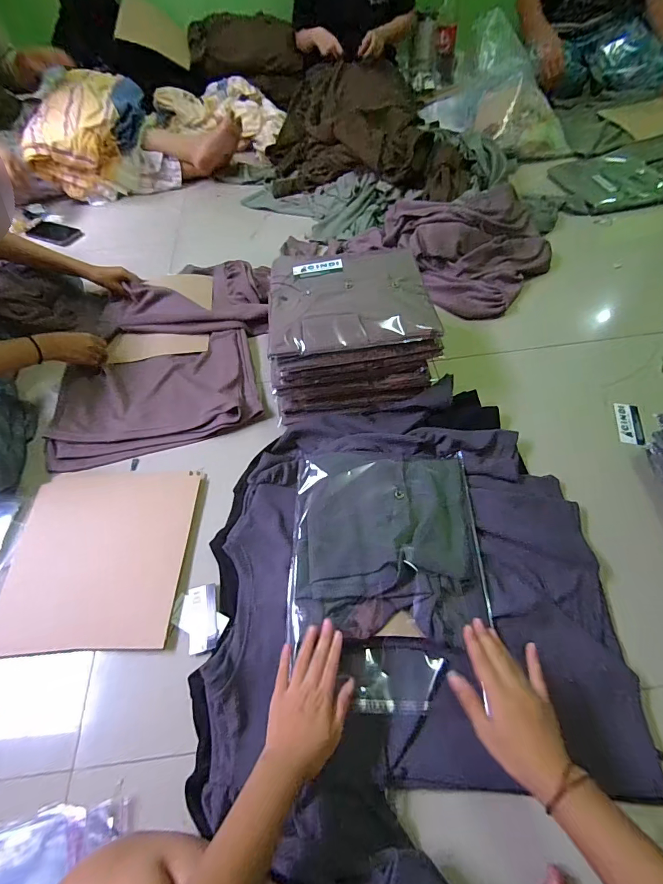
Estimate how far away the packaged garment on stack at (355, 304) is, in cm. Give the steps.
Edges: (268, 323), (437, 313)
Actual size: about 29.3 cm
Size in the image = sqrt((437 - 268)^2 + (323 - 313)^2) = 169 px
Focal length: about 400 px
Distance from the camera = focal length * actual size / size in the image = 400 * 29.3 / 169 = 69.3 cm
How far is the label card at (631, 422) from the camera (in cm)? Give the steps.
Edges: (625, 404), (634, 445)
Actual size: about 7.6 cm
Size in the image = sqrt((634 - 625)^2 + (445 - 404)^2) = 42 px
Distance from the camera = focal length * actual size / size in the image = 400 * 7.6 / 42 = 72.4 cm
